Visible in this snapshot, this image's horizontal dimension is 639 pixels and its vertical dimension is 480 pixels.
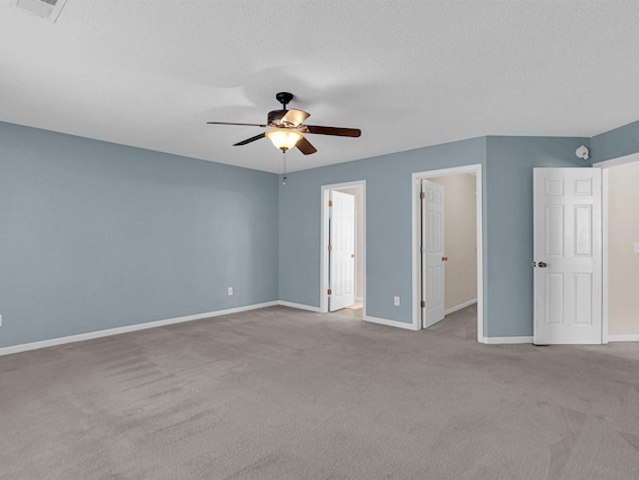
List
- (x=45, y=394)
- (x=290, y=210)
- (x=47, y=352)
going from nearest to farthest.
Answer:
(x=45, y=394) → (x=47, y=352) → (x=290, y=210)

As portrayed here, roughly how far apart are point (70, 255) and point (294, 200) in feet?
11.4

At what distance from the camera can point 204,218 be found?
564 cm

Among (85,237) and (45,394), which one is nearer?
(45,394)

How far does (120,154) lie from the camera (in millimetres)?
4705

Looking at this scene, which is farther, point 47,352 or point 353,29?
point 47,352

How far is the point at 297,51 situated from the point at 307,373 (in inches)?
104

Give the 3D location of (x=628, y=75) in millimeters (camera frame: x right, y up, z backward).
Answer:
(2299, 1222, -2729)

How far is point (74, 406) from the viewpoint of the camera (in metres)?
2.65

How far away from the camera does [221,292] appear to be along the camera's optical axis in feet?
19.2

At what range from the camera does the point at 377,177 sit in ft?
17.4

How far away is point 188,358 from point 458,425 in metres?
2.64

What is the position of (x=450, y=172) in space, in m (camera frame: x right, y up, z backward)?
(1.66, 0.85, -4.61)

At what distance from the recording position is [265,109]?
3.40 m

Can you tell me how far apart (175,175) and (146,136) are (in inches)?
39.5

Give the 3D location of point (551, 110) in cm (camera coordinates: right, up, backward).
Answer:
(220, 122, -346)

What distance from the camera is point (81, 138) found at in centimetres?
435

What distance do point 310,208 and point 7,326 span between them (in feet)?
14.0

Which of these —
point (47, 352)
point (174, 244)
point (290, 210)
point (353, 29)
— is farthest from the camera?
point (290, 210)

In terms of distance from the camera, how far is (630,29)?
6.98ft

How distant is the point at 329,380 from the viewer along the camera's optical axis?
315 cm

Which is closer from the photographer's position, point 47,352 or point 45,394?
point 45,394

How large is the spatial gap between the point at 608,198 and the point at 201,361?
4.97 m
